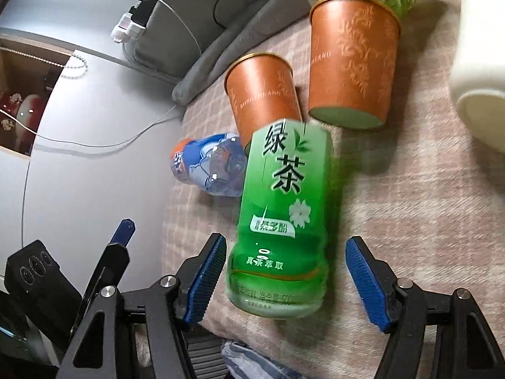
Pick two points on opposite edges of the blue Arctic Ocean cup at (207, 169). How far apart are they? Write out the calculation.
Physical size ≈ 5.3 cm
Edge pixels: (206, 193), (209, 136)
Size in the image = sqrt((209 - 206)^2 + (193 - 136)^2) = 57 px
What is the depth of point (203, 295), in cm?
8.0
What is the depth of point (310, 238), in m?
0.112
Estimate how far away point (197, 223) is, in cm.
29.3
